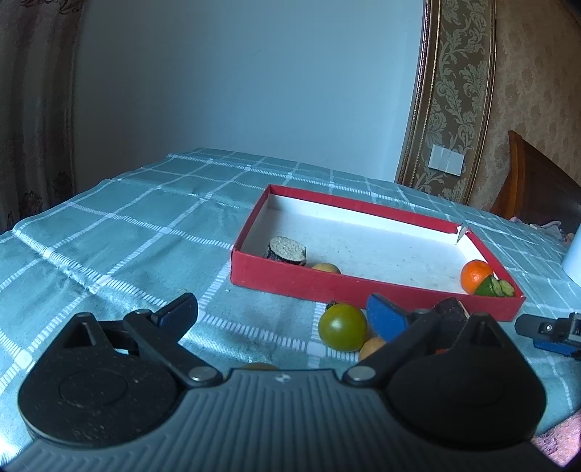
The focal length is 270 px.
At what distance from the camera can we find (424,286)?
0.261 meters

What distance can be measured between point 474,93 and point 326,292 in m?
1.083

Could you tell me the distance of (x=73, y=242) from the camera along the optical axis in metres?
0.226

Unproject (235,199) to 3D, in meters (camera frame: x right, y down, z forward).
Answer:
(-0.069, -0.045, 0.395)

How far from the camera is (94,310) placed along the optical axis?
0.525 ft

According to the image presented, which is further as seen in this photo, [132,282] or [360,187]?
[360,187]

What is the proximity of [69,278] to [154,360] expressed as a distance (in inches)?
7.30

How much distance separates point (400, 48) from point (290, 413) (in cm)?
104.4

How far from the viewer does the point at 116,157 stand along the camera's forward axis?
0.828m

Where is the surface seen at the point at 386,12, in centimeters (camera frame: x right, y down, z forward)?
(36.4, -76.2, 66.8)

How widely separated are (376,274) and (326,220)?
12.2 cm

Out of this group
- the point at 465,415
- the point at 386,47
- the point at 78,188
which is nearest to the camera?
the point at 465,415

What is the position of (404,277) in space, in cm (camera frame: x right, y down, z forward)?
(13.2, 5.1, 27.0)

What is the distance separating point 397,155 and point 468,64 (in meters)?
0.514

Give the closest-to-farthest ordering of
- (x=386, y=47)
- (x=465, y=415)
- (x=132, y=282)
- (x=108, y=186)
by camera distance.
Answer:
(x=465, y=415), (x=132, y=282), (x=108, y=186), (x=386, y=47)

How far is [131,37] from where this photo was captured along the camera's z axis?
0.646 m

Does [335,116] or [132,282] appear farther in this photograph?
[335,116]

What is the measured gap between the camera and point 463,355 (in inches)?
2.31

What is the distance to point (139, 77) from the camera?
72.1cm

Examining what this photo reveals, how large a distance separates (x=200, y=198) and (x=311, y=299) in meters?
0.238

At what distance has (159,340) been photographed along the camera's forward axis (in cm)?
7.5

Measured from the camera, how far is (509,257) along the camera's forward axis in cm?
37.5

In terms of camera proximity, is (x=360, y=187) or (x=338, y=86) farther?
(x=338, y=86)
